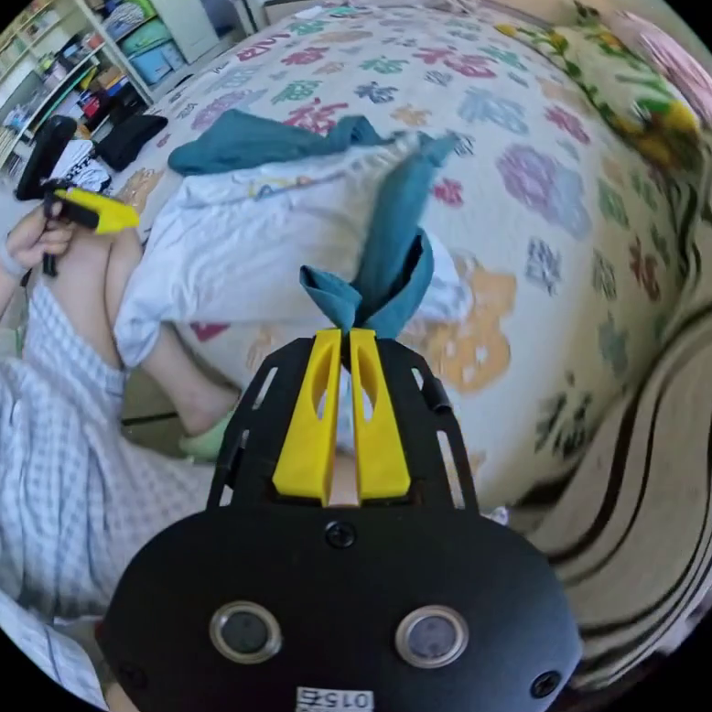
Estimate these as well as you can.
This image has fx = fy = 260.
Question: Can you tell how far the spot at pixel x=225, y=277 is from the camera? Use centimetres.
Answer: 29.1 centimetres

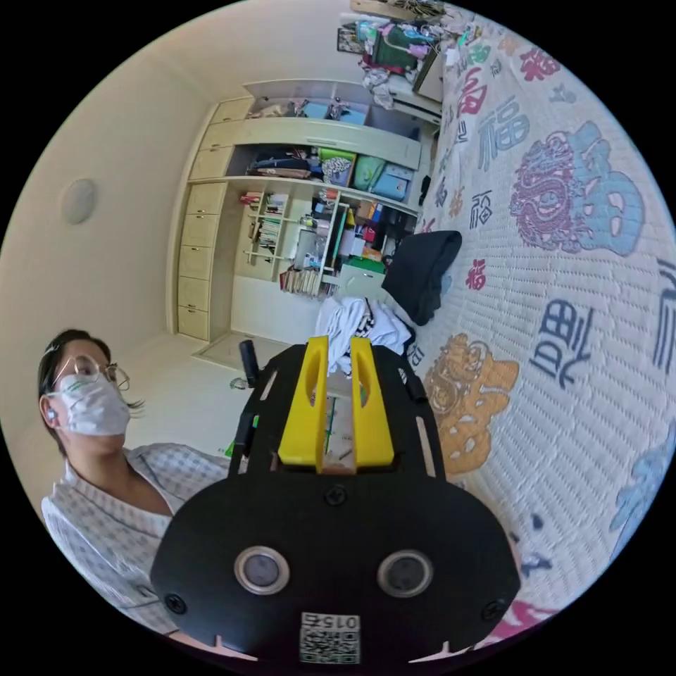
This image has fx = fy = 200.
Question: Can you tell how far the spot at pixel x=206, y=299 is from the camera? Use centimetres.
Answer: 207.1 centimetres

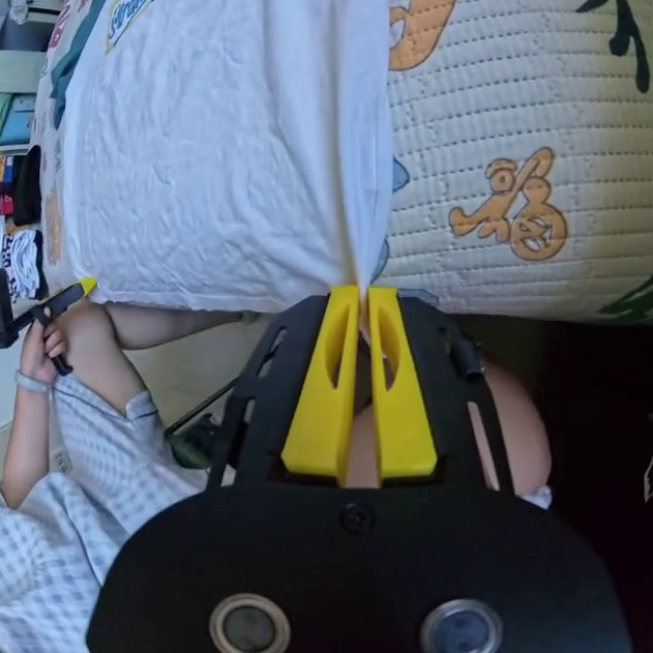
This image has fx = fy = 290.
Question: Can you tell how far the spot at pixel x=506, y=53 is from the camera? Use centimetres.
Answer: 7.5 centimetres

